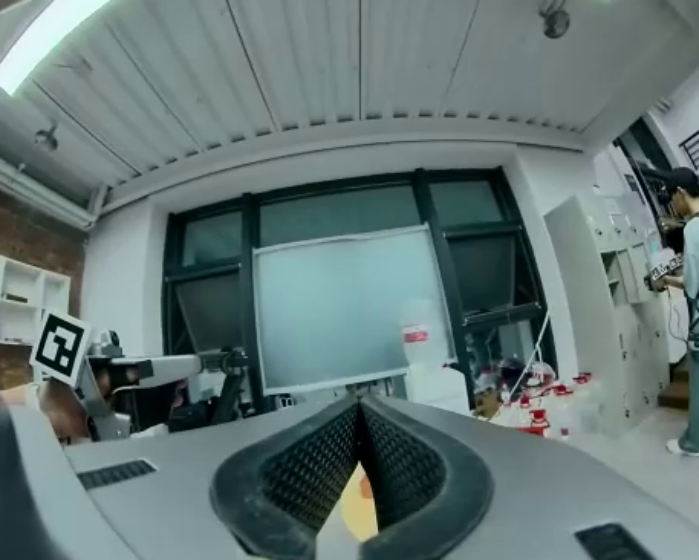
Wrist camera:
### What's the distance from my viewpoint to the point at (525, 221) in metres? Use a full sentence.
The camera sees the point at (525, 221) at a depth of 1.81 metres.

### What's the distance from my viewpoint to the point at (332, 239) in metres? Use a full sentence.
The camera sees the point at (332, 239) at a depth of 2.02 metres.

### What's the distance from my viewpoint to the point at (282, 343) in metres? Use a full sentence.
The camera sees the point at (282, 343) at a depth of 1.85 metres.

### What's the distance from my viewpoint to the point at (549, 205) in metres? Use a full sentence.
The camera sees the point at (549, 205) at a depth of 1.63 metres.

